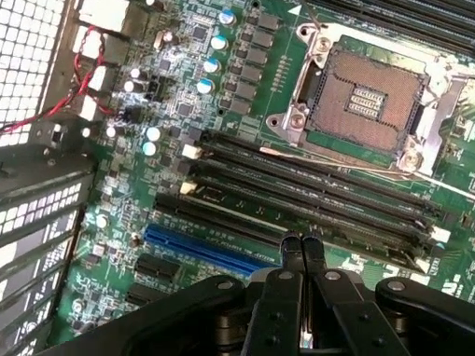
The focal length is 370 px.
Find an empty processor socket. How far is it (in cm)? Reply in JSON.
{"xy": [369, 100], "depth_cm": 21.6}
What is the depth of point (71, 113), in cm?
20.8
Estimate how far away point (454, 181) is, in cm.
21.8
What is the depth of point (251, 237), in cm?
21.6
